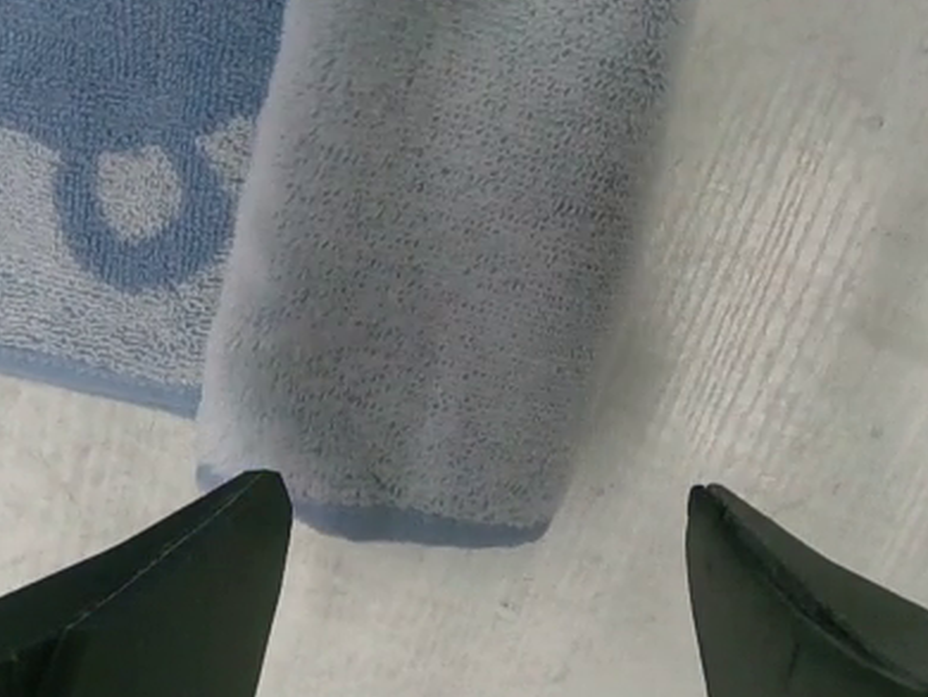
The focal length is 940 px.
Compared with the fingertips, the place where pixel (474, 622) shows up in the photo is lower.
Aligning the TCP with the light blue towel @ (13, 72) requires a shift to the left.
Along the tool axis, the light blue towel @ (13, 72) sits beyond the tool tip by 0.090 m.
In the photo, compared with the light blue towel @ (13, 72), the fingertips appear lower.
